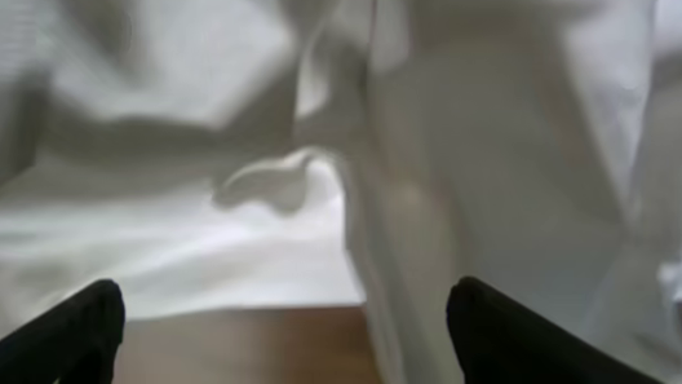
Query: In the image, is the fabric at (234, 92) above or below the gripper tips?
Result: above
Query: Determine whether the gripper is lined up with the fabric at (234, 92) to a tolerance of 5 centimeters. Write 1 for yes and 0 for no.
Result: 1
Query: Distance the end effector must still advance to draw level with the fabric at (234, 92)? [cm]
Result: roughly 6.5 centimeters
